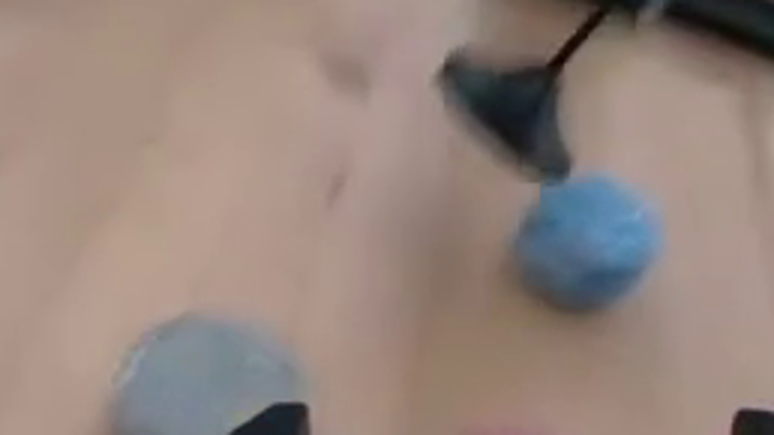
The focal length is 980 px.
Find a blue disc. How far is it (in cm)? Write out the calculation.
Location: (586, 244)
Edges: (535, 207), (638, 280)
Apparent span = sqrt((638 - 535)**2 + (280 - 207)**2) = 126 px
True span ~ 5.7 cm
Depth = focal length * true span / apparent span = 980 * 5.7 / 126 = 44.3 cm
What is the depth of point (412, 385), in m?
0.401
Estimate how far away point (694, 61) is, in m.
0.669
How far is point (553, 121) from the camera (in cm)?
54.3
